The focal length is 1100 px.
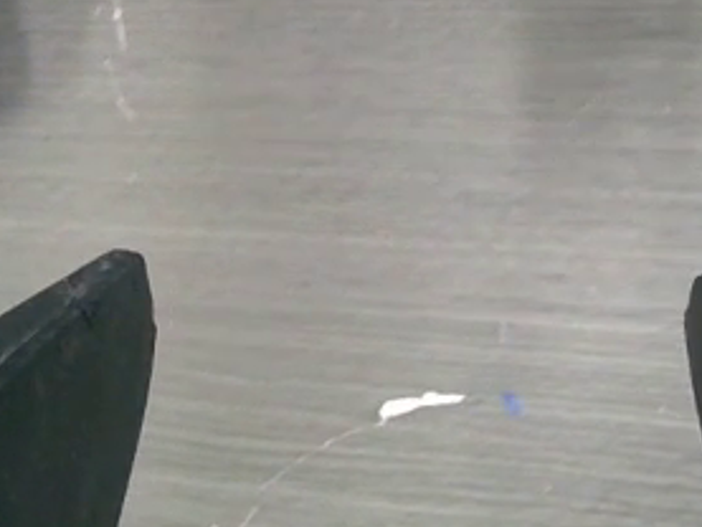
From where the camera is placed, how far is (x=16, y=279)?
37.7 cm

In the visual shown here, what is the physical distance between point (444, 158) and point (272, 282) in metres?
0.069

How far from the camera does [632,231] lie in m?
0.308

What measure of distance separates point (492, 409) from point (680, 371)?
0.058 meters

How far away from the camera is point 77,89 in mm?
350

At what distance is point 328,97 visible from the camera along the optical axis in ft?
1.065

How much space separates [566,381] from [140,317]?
20.3 centimetres

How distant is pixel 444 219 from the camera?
12.77 inches

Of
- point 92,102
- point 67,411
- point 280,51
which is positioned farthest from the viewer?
point 92,102

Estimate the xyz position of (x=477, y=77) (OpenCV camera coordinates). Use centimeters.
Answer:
(3.7, -5.3, 30.9)

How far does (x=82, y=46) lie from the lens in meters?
0.345

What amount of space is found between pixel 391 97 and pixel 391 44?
1.6 cm

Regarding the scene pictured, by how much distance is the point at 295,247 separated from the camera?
1.122 feet

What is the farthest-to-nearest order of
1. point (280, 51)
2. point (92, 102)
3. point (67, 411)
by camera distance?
point (92, 102)
point (280, 51)
point (67, 411)

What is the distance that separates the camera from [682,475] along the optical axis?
0.325m

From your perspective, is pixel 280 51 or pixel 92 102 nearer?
pixel 280 51

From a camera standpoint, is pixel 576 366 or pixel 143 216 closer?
pixel 576 366

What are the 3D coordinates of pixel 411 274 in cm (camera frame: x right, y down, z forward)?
(1.9, 0.3, 33.3)

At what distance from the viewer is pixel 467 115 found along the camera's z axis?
313 mm

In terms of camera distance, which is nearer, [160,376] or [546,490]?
[546,490]

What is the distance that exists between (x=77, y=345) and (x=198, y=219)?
230 mm

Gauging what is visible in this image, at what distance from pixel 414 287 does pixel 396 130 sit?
0.158ft

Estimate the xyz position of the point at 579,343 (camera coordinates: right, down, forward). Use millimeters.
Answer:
(68, 23, 323)
